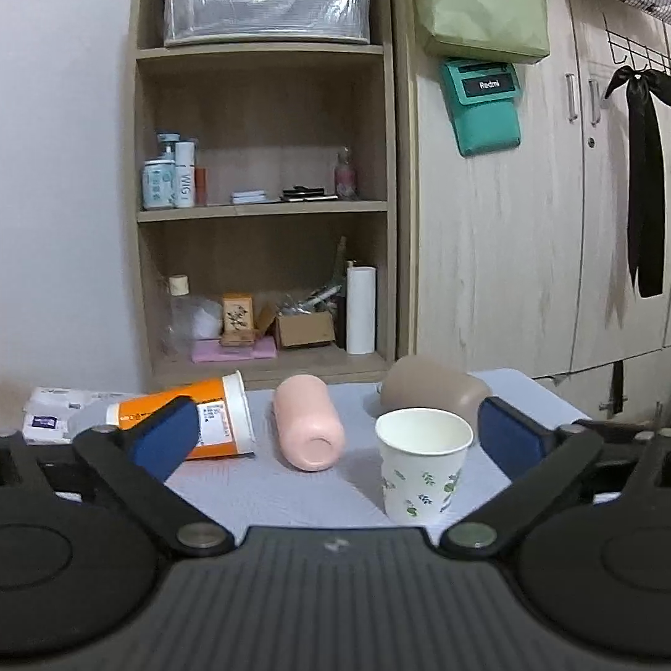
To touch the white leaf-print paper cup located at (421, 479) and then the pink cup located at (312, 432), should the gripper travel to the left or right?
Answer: left
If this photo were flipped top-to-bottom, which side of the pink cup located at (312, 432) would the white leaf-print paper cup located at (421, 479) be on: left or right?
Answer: right
